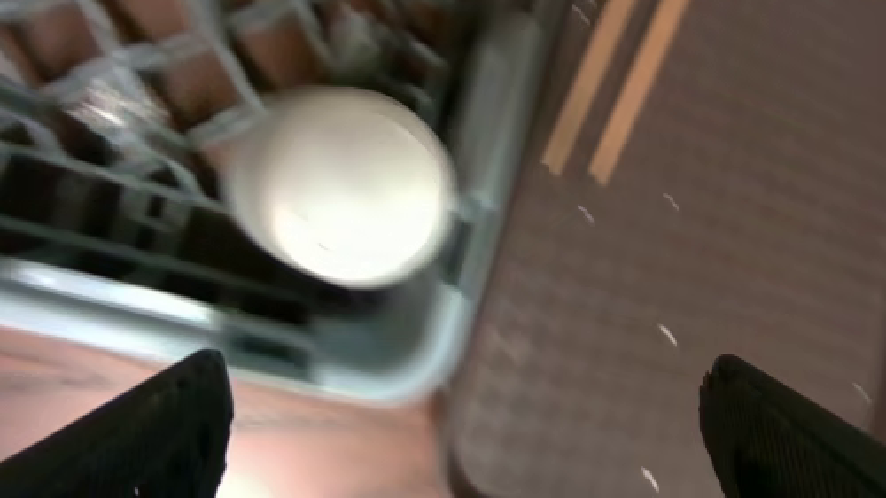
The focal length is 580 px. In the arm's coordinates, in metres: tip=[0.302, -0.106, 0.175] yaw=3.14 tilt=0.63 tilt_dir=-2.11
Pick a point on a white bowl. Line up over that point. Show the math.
White bowl: at (341, 181)
Going straight down, the gripper lands at: (332, 282)
Gap right in the image ~ -0.010 m
Gap up in the image ~ 0.038 m
Image right, in the arm's axes = (cos(yaw), sin(yaw)) = (cos(3.14), sin(3.14)) = (-1.000, 0.002)
Image up, in the arm's axes = (-sin(yaw), cos(yaw)) = (-0.002, -1.000)
Move = gap right * image right + gap up * image up = -0.010 * (-1.000, 0.002) + 0.038 * (-0.002, -1.000) = (0.010, -0.038) m
Goal = tip + move = (0.302, -0.106) + (0.010, -0.038) = (0.312, -0.144) m
Distance to move = sqrt(0.010**2 + (-0.038)**2) = 0.039 m
Lined up already (within 0.02 m)? 0.039 >= 0.02, so no
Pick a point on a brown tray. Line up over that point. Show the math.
Brown tray: at (745, 247)
Going straight down, the gripper lands at: (332, 282)
Gap right in the image ~ 0.241 m
Gap up in the image ~ 0.012 m
Image right, in the arm's axes = (cos(yaw), sin(yaw)) = (cos(3.14), sin(3.14)) = (-1.000, 0.002)
Image up, in the arm's axes = (-sin(yaw), cos(yaw)) = (-0.002, -1.000)
Move = gap right * image right + gap up * image up = 0.241 * (-1.000, 0.002) + 0.012 * (-0.002, -1.000) = (-0.241, -0.012) m
Goal = tip + move = (0.302, -0.106) + (-0.241, -0.012) = (0.061, -0.118) m
Distance to move = sqrt((-0.241)**2 + (-0.012)**2) = 0.241 m
Lined up already (within 0.02 m)? 0.241 >= 0.02, so no
